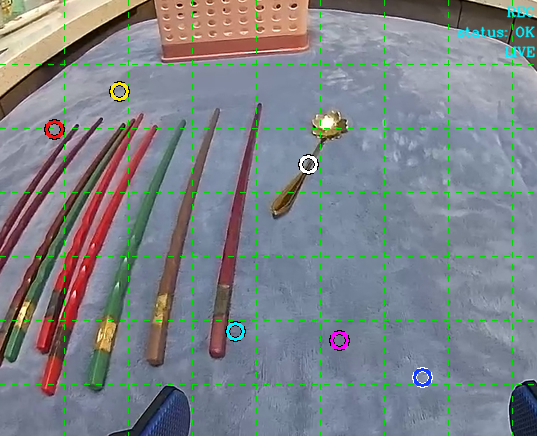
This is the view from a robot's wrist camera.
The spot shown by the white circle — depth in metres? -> It's about 0.286 metres away.
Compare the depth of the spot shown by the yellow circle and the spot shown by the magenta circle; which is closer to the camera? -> The spot shown by the magenta circle is the nearer one.
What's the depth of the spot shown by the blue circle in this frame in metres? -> The camera is 0.164 metres from the spot shown by the blue circle.
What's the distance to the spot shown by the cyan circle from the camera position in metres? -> It's 0.195 metres away.
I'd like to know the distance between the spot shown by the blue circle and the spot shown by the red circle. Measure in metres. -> Best guess: 0.416 metres.
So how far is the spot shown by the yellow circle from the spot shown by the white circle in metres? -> 0.268 metres or so.
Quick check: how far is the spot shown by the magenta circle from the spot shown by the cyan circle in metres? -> That's roughly 0.053 metres.
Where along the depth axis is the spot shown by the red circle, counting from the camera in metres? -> It's 0.380 metres away.
